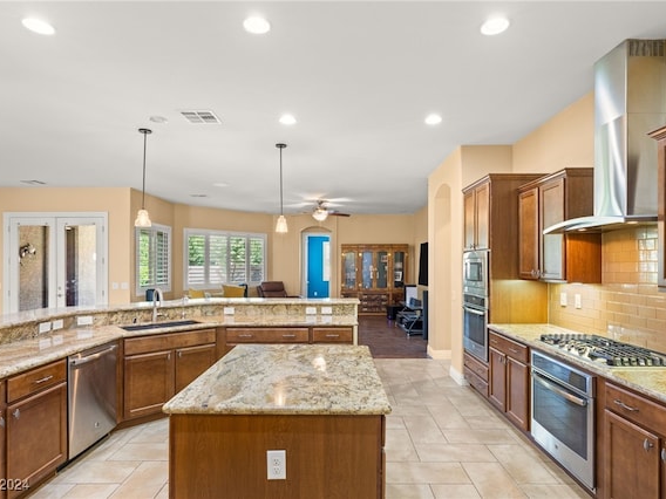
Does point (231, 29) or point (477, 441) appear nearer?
point (231, 29)

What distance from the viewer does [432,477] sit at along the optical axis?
269cm

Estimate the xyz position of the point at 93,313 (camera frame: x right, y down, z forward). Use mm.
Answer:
(-2368, 631, 3766)

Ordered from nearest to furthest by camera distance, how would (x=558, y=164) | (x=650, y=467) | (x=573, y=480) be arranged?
(x=650, y=467) → (x=573, y=480) → (x=558, y=164)

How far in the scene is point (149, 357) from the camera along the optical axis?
3.54 metres

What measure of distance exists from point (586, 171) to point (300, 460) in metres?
2.96

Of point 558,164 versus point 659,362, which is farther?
point 558,164

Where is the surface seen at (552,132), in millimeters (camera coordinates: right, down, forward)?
(2180, -1157, 3708)

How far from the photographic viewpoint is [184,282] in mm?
8923

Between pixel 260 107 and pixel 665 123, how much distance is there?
9.87 ft

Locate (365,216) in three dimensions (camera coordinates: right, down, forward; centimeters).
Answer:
(92, -95, 1075)

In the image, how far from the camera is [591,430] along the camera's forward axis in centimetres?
227

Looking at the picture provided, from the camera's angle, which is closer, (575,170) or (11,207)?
(575,170)

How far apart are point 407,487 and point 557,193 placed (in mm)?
2546

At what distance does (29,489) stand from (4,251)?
609 cm

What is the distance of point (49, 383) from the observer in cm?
264

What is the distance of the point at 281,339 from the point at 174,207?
19.9ft

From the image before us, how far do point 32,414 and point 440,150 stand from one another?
4.65 m

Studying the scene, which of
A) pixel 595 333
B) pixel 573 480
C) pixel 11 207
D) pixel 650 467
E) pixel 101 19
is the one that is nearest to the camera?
pixel 650 467

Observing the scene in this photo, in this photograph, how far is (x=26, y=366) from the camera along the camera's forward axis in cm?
242

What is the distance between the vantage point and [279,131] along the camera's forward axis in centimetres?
405

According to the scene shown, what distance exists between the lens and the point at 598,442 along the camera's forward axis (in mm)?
2237

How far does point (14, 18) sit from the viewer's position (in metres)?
2.18
